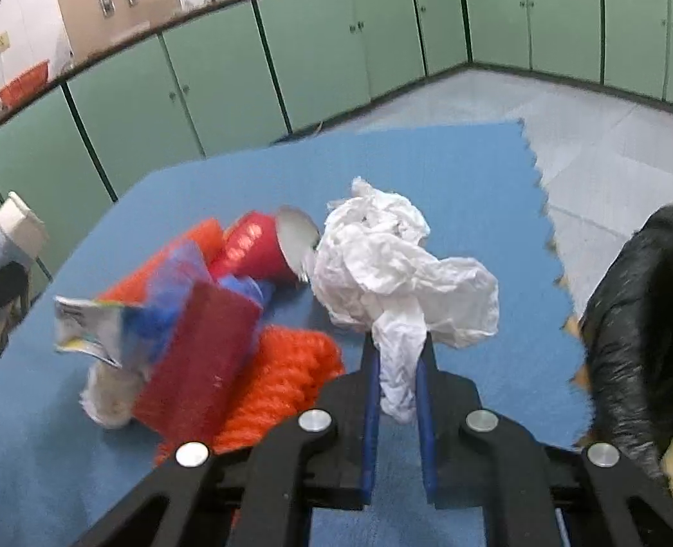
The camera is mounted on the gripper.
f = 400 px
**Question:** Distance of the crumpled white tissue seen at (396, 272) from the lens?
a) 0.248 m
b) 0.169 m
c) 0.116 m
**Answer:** c

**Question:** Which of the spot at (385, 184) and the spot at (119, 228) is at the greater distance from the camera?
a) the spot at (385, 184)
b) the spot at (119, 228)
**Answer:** b

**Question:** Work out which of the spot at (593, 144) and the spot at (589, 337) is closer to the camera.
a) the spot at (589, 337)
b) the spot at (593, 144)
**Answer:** a

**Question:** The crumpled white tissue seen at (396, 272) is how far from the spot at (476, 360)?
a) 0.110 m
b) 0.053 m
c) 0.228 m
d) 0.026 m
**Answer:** a

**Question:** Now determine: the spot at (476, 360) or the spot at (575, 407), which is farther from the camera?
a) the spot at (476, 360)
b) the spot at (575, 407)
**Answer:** a

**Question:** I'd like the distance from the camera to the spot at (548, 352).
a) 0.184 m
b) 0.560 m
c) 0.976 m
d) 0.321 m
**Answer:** a

